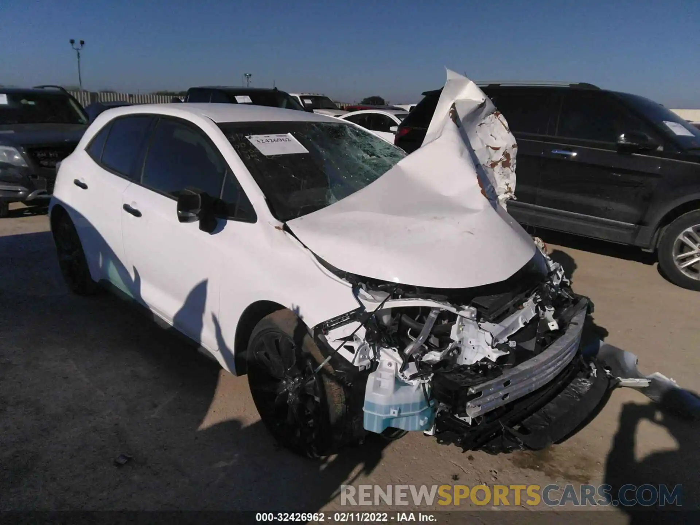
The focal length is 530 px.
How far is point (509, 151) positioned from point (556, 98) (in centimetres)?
375

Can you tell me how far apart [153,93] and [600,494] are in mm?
37327

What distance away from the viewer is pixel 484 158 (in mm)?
3371

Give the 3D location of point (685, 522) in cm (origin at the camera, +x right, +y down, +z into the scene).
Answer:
(164, 127, 258)

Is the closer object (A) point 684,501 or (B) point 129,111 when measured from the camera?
(A) point 684,501

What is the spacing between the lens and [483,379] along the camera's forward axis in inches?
93.7

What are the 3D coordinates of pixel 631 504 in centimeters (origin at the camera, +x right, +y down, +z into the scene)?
(143, 123, 269)

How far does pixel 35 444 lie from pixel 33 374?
871mm

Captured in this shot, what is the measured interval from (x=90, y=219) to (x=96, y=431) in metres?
1.82

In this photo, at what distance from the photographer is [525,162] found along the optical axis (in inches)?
261

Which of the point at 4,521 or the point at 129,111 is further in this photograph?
the point at 129,111

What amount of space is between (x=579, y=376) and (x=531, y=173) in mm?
4101

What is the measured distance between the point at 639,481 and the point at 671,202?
12.8 feet

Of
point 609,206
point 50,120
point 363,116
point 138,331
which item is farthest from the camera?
point 363,116

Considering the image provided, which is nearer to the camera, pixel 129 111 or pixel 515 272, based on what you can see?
pixel 515 272

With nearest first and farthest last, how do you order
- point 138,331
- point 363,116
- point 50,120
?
point 138,331, point 50,120, point 363,116

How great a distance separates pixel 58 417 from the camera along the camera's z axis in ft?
10.6

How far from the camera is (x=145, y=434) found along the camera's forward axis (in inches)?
121

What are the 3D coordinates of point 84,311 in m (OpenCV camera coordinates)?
(-2.37, 0.44, 4.73)

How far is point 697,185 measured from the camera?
5.52 m

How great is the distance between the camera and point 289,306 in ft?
8.71

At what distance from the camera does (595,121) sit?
6266 millimetres

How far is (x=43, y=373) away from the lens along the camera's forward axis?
3.71 meters
